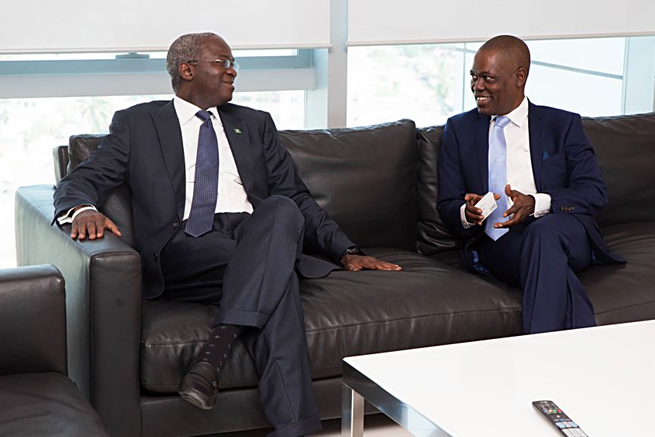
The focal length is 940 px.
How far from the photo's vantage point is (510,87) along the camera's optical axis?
11.1 feet

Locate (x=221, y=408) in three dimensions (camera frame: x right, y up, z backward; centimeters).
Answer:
(-31, -55, -275)

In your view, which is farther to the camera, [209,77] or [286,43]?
[286,43]

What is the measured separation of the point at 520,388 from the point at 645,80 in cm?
308

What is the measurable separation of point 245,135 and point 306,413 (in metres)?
1.09

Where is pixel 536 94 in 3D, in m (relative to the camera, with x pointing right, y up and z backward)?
(1.08, 0.64, -4.85)

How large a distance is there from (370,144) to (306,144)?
0.25 m

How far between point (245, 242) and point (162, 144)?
54 cm

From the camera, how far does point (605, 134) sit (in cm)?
384

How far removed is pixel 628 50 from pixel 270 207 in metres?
2.71

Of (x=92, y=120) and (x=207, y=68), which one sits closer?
(x=207, y=68)

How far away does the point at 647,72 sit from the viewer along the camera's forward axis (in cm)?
475

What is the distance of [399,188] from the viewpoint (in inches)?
141

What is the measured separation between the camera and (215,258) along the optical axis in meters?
2.94

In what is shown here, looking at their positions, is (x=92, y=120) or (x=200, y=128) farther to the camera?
(x=92, y=120)

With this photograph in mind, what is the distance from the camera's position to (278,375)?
8.74 ft

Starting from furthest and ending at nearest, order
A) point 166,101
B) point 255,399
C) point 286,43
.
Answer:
point 286,43 → point 166,101 → point 255,399

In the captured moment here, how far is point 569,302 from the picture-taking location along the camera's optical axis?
119 inches

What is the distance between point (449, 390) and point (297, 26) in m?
2.24

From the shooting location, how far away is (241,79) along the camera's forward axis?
13.4 ft

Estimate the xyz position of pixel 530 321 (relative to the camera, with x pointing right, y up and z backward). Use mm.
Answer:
(648, -328, -3010)

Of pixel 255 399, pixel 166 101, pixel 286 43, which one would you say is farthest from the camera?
pixel 286 43

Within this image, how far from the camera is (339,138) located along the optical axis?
3.55m
